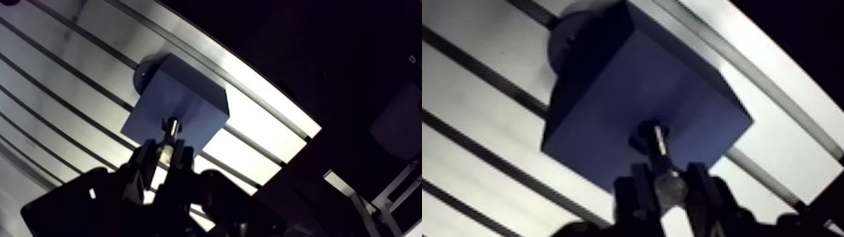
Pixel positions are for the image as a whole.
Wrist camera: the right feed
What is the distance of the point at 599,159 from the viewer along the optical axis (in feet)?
0.723

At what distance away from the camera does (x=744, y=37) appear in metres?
0.273

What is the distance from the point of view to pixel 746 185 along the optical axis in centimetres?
32.1

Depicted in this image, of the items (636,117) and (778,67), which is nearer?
(636,117)

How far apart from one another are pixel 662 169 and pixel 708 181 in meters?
0.023

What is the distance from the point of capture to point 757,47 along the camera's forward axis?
0.276 m

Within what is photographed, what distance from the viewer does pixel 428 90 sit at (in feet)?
0.887

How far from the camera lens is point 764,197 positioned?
12.90 inches

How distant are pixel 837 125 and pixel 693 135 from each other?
147 mm

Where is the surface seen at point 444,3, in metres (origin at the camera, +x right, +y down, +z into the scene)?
(-0.109, -0.069, 0.247)

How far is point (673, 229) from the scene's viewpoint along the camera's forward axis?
13.15 inches

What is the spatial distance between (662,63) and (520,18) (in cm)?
10.1

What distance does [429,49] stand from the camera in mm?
259

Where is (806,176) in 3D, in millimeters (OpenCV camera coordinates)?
(130, 42, 323)

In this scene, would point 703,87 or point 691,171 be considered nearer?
point 691,171

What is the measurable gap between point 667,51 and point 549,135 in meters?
0.067

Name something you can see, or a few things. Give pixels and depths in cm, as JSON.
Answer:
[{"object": "matte blue cube", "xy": [603, 87], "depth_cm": 20.3}]

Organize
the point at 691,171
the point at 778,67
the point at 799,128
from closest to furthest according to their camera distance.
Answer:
the point at 691,171
the point at 778,67
the point at 799,128
